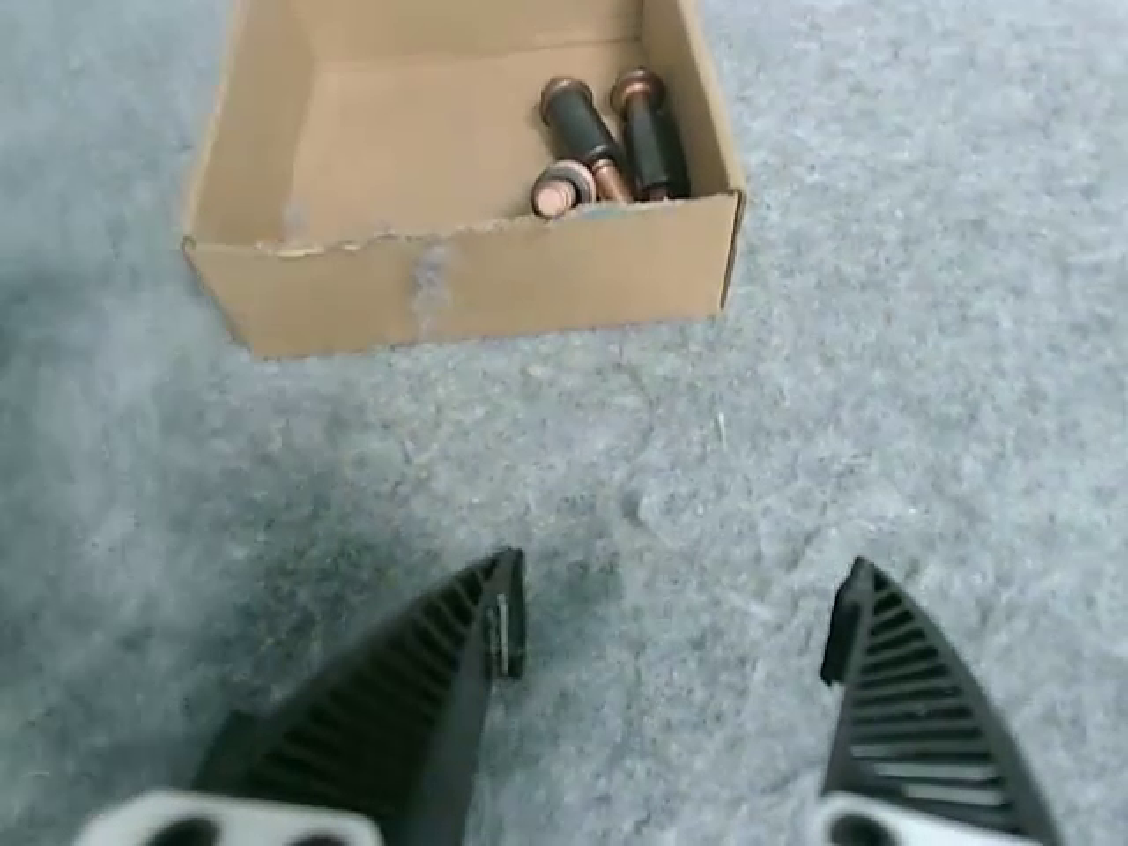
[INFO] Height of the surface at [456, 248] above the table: 0.042 meters
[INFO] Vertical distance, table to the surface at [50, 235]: 0.000 meters
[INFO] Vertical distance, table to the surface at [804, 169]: 0.000 meters
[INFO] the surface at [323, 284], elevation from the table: 0.033 meters
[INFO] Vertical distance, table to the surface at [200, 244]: 0.049 meters
